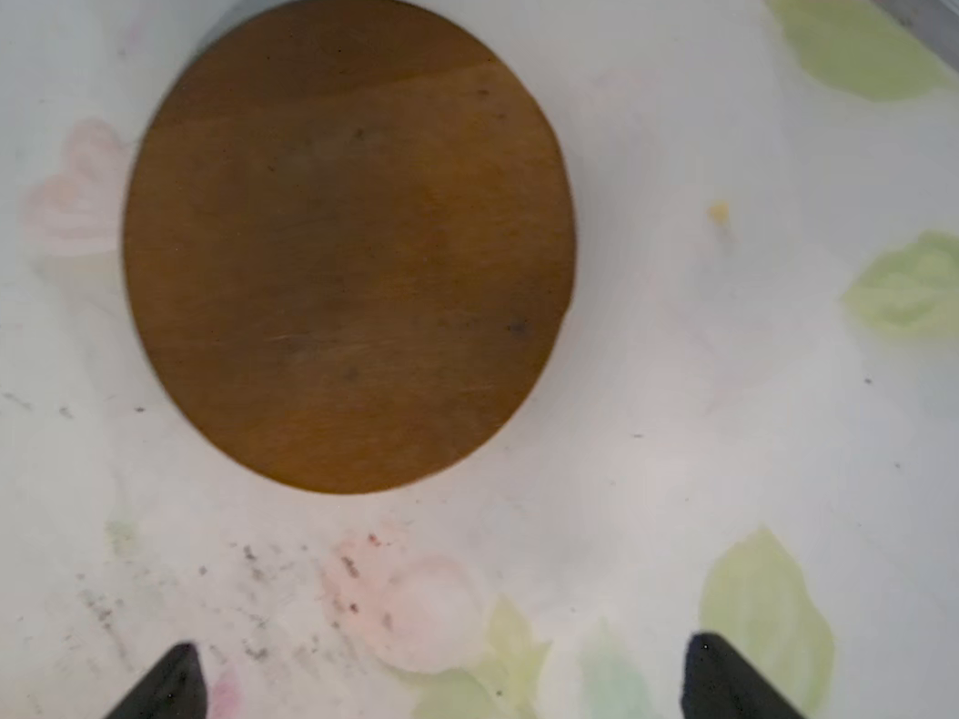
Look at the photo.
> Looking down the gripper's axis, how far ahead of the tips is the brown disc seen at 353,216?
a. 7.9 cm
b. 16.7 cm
a
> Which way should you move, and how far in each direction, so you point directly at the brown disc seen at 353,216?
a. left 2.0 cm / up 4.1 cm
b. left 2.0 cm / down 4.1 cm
a
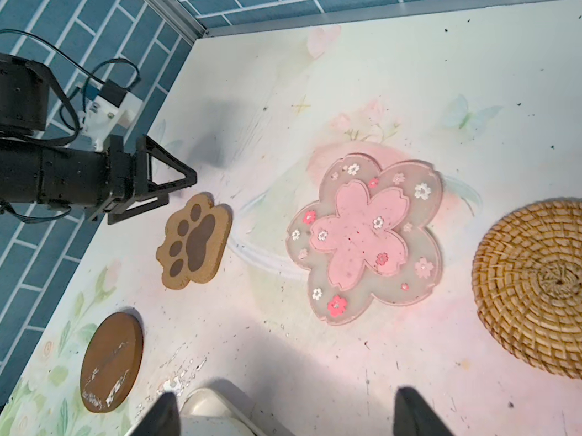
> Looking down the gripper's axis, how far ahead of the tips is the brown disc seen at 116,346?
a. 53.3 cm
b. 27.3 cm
b
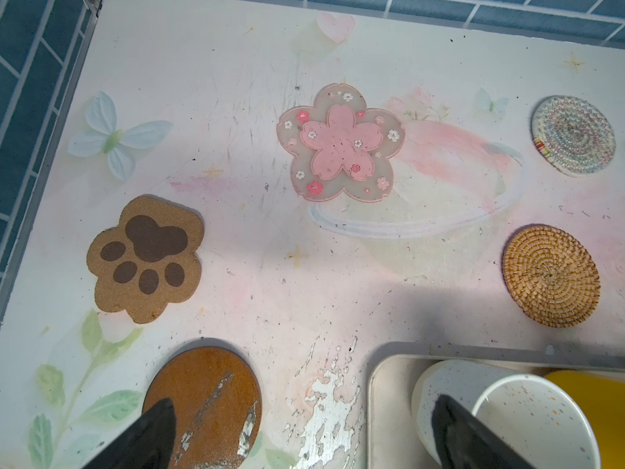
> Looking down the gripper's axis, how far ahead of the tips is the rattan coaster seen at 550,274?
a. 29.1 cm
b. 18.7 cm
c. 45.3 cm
b
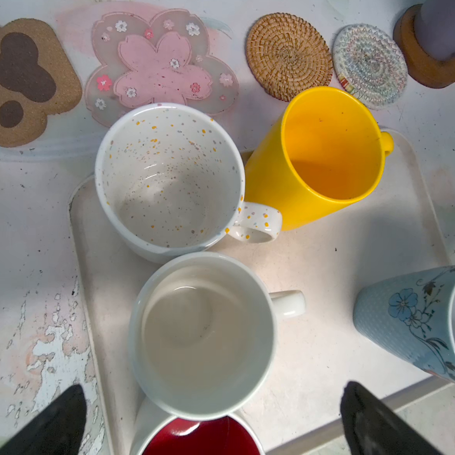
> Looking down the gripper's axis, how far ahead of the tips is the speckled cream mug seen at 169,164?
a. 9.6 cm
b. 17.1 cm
b
